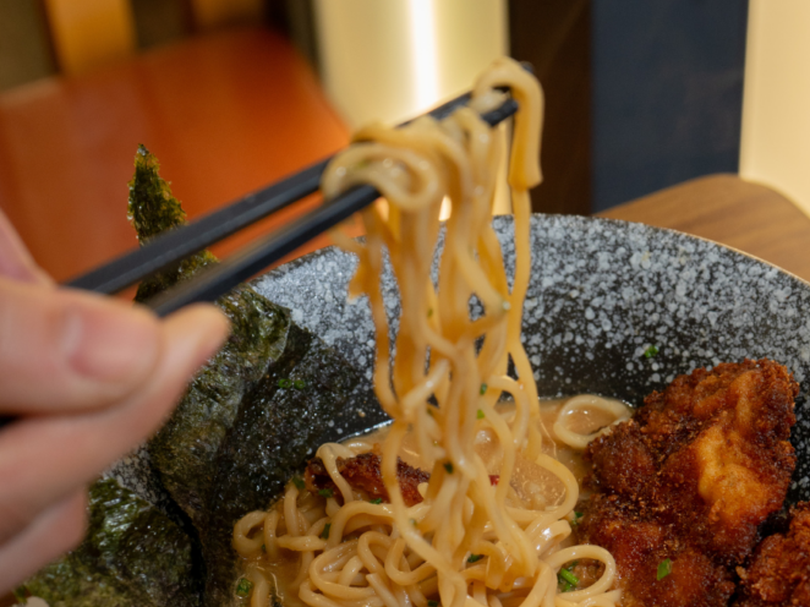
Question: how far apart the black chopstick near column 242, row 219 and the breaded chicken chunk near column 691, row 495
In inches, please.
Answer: approx. 6.4 inches

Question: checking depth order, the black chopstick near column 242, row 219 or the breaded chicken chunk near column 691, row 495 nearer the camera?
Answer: the black chopstick

